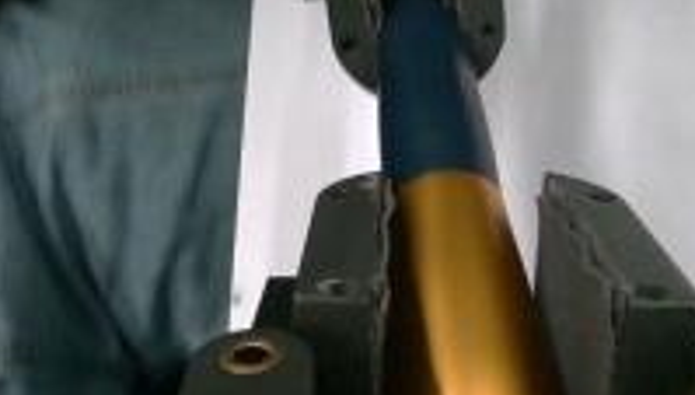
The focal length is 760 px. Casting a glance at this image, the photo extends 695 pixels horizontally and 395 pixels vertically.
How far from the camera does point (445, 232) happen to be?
0.298 ft

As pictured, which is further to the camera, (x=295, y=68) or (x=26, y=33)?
(x=26, y=33)

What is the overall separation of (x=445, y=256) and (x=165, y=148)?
25.1 cm

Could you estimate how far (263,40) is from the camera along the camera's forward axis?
22.7 centimetres

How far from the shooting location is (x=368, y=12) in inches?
5.60

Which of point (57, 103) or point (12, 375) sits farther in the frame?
point (57, 103)

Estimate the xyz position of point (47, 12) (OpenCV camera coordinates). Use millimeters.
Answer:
(-135, -83, 346)

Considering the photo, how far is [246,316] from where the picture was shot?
0.195 m

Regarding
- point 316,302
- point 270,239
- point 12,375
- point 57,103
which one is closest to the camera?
point 316,302

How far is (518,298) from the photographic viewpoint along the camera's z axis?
3.40 inches

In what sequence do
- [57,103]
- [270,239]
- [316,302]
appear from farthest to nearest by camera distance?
[57,103] → [270,239] → [316,302]

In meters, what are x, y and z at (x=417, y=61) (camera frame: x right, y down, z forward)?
(0.011, -0.022, 0.122)

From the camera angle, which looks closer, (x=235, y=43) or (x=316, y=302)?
(x=316, y=302)

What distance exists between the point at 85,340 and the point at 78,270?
29 mm

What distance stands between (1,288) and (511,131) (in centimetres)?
19.3

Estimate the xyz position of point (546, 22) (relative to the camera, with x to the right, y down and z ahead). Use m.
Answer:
(0.058, -0.051, 0.218)

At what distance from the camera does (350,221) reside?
81 mm

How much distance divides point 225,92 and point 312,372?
0.900ft

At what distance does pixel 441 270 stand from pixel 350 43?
0.071 meters

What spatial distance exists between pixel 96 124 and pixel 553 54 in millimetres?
193

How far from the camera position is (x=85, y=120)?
0.317 m

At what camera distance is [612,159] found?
200 millimetres

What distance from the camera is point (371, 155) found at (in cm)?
20.8
